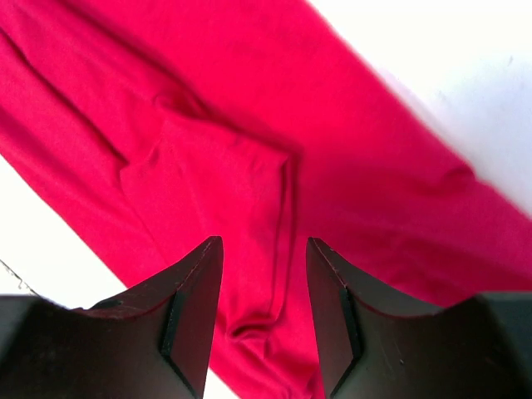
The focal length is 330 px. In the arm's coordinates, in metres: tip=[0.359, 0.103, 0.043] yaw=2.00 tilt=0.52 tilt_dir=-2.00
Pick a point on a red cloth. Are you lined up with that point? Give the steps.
Red cloth: at (170, 124)
Where the gripper would land: (284, 211)
Gap right in the picture ≈ -0.057 m
Gap up in the picture ≈ 0.045 m
Picture right, in the arm's axes = (cos(yaw), sin(yaw)) = (cos(2.00), sin(2.00)) = (-0.416, 0.909)
Picture up, in the arm's axes = (-sin(yaw), cos(yaw)) = (-0.909, -0.416)
Move = gap right × picture right + gap up × picture up = -0.057 × (-0.416, 0.909) + 0.045 × (-0.909, -0.416) = (-0.017, -0.071) m
New position = tip + move = (0.359, 0.103) + (-0.017, -0.071) = (0.342, 0.032) m
Distance to move = √((-0.017)² + (-0.071)²) = 0.073 m
Lined up (within 0.02 m)? 0.073 ≥ 0.02, so no
